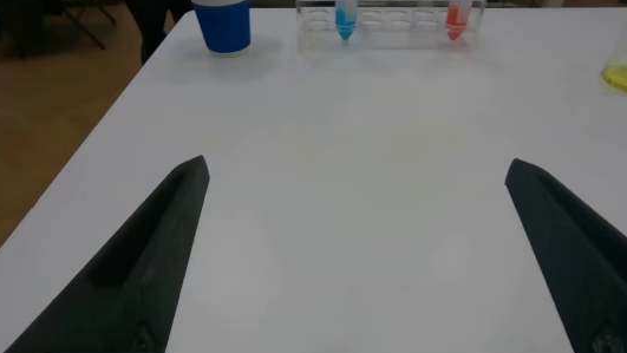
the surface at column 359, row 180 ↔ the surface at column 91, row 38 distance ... 252.9cm.
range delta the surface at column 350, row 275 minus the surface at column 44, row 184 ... -118.6cm.
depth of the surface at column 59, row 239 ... 28.9cm.
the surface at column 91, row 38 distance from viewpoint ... 230.4cm.
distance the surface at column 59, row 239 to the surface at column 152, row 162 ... 9.7cm.
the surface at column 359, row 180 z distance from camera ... 32.7cm.
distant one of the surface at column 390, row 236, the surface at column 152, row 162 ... The surface at column 152, row 162.
